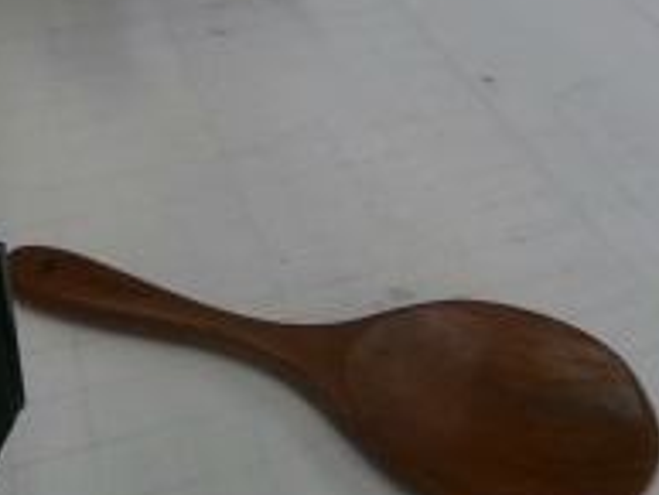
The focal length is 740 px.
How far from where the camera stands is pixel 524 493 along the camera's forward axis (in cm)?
20.5

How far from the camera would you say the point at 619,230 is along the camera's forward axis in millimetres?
289

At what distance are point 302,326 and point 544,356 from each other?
0.074 m

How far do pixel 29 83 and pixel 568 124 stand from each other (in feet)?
0.807

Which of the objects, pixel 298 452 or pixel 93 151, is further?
pixel 93 151

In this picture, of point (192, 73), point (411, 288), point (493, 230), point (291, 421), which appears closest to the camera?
point (291, 421)

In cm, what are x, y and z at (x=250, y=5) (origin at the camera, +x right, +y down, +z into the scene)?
(-4.3, -13.1, 39.7)

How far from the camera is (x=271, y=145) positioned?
12.40 inches

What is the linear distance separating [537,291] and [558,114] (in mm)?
110

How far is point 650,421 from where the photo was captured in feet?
0.729

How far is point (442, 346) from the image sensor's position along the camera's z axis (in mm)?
231

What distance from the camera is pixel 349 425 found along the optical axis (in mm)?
218

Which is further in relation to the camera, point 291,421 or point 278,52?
point 278,52

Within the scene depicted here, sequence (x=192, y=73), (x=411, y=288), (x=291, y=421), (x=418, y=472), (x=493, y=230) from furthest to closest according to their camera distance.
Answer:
(x=192, y=73)
(x=493, y=230)
(x=411, y=288)
(x=291, y=421)
(x=418, y=472)

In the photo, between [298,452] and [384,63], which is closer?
[298,452]

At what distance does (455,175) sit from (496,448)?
0.128 meters

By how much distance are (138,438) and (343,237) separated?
0.106m

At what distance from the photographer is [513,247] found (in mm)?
280

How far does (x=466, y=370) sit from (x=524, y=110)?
0.522 feet

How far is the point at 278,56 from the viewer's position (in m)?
0.364

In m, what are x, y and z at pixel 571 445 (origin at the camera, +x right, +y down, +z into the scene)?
(0.067, 0.055, 0.214)

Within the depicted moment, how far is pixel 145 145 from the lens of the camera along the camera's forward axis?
31.0 centimetres

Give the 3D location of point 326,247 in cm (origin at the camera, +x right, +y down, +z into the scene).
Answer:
(-0.2, 0.0, 27.5)
